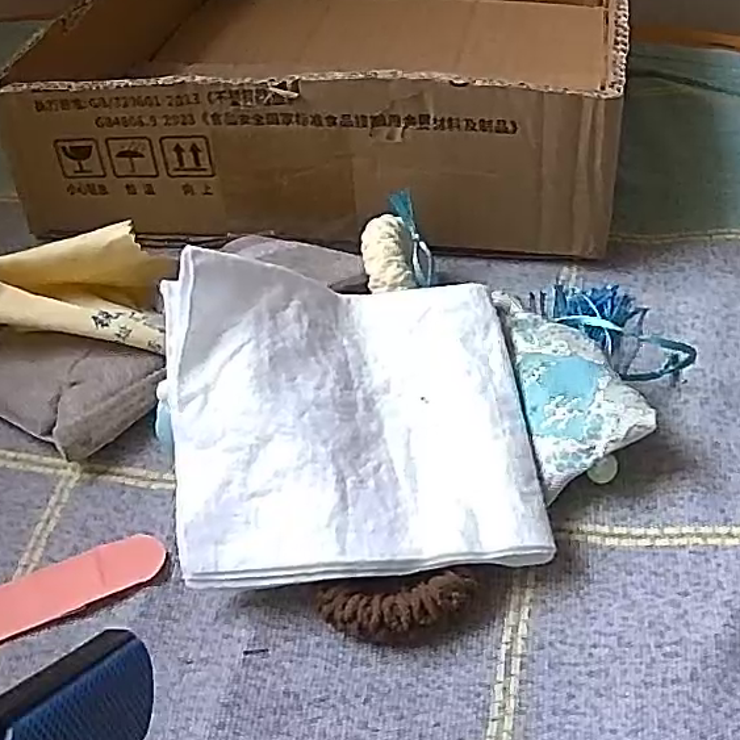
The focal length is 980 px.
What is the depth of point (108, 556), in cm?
28.1
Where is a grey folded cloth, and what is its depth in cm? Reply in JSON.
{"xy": [65, 393], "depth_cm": 31.3}
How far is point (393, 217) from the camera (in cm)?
34.6
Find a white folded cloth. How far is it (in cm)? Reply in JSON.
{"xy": [347, 426], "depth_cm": 27.8}
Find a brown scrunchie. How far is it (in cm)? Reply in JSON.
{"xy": [400, 603], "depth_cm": 25.9}
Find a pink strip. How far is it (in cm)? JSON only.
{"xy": [67, 590], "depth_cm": 27.4}
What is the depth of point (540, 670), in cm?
26.1
